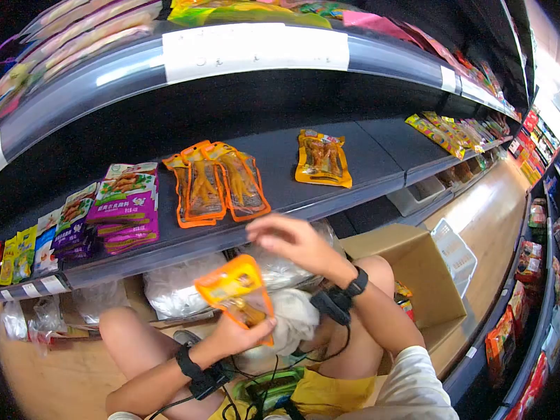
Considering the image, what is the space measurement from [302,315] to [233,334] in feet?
0.328

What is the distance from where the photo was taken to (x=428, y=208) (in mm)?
944

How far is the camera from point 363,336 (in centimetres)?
29.9

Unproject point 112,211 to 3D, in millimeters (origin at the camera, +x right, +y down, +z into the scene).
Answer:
(-260, 4, 261)

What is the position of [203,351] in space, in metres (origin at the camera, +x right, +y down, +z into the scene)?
(-0.107, 0.202, 0.243)

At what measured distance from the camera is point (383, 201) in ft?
2.759

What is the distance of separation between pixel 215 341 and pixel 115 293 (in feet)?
1.657

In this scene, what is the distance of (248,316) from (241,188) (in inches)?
9.21

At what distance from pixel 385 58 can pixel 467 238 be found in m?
1.363

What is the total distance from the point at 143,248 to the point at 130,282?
214 millimetres

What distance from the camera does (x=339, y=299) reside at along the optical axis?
0.305m

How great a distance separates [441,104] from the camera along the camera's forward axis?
924mm

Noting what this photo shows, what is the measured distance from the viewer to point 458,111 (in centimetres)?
98.2

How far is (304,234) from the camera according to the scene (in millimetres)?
291

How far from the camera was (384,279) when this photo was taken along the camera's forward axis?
354 millimetres

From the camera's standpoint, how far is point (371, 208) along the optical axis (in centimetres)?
82.9

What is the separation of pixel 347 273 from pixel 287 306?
0.322ft

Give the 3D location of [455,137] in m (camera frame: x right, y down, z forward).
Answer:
(0.800, -0.317, 0.694)
